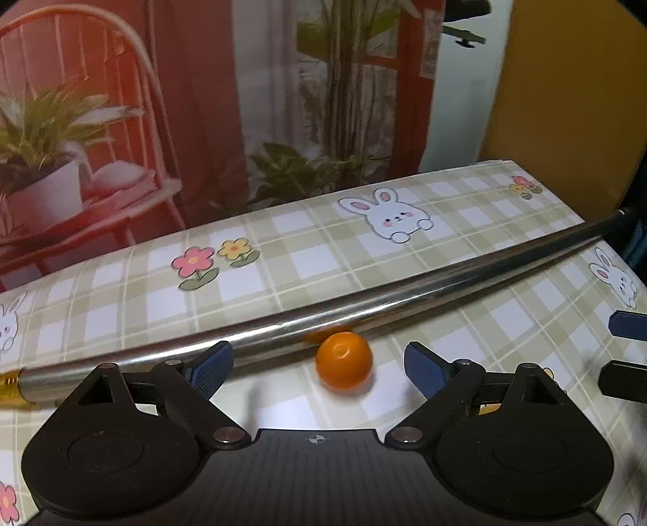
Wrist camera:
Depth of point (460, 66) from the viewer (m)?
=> about 0.657 meters
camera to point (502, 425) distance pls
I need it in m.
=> about 0.054 meters
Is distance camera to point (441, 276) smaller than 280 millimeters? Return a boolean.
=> true
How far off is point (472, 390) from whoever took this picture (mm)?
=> about 74 millimeters
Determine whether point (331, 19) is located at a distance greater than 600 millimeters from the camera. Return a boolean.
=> false
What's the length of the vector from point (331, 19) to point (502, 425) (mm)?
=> about 472 millimeters
